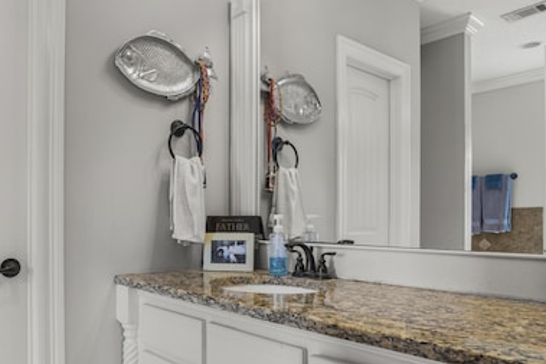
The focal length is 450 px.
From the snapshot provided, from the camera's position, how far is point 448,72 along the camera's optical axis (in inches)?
59.7

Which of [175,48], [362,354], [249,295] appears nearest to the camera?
[362,354]

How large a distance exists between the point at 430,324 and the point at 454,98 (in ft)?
2.64

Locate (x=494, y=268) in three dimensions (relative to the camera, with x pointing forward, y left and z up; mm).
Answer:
(1337, -617, -249)

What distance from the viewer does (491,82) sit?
1406 mm

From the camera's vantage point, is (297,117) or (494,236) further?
(297,117)

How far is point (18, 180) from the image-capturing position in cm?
149

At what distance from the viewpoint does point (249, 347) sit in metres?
1.13

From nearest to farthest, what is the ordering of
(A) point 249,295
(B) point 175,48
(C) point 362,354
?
(C) point 362,354 → (A) point 249,295 → (B) point 175,48

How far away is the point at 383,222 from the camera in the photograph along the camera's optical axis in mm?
1639

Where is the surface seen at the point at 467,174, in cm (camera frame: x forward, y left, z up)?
(145, -58, 1)

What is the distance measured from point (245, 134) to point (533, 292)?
1.23m

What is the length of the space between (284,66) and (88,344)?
1.37 metres

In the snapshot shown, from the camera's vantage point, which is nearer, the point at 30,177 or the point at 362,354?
the point at 362,354

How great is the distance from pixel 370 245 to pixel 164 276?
76cm

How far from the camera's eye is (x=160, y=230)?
1813mm

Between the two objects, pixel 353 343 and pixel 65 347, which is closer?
pixel 353 343

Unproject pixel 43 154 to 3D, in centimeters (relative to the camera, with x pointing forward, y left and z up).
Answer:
(151, 80, 10)

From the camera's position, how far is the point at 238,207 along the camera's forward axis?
204 cm

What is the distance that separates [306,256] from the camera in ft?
5.65

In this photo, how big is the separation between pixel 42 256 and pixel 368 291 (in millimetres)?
1089

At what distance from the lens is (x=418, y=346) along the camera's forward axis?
2.69 feet

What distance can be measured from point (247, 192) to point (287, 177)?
199mm
